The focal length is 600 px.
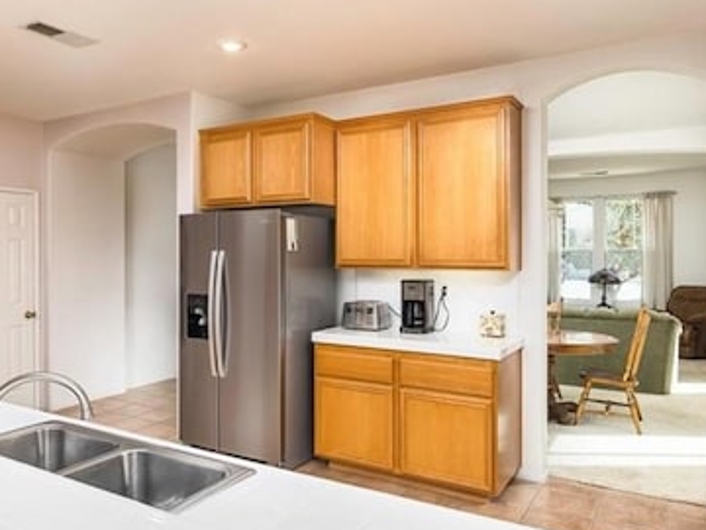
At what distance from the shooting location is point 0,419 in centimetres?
182

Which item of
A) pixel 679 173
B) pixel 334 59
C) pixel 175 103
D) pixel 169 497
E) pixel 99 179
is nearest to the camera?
pixel 169 497

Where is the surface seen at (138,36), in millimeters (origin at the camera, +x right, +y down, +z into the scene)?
(-1180, -1255, 3140)

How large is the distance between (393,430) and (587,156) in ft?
16.0

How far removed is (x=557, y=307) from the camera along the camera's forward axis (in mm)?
6244

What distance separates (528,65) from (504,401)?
6.62 ft

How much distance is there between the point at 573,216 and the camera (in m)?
10.4

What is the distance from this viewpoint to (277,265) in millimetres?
3809

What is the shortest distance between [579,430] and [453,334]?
5.57ft

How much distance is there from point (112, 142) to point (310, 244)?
2387 millimetres

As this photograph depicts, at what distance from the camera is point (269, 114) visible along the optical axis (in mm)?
4747

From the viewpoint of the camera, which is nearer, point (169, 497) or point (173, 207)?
point (169, 497)

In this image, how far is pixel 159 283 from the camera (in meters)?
6.14

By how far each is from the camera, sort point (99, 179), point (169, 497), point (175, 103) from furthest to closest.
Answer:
point (99, 179)
point (175, 103)
point (169, 497)

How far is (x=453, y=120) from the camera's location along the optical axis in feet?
12.2

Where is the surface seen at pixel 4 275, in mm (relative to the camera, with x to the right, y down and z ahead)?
(-2957, 93, 4773)

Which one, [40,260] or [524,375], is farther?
[40,260]

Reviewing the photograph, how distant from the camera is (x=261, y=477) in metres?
1.31

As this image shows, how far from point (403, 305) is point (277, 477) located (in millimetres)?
2788

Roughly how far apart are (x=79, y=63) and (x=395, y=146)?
6.78 feet

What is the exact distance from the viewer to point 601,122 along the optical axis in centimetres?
608

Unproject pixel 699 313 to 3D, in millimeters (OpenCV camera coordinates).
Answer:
(4621, 637, 8809)

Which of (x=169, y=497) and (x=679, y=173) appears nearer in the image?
(x=169, y=497)
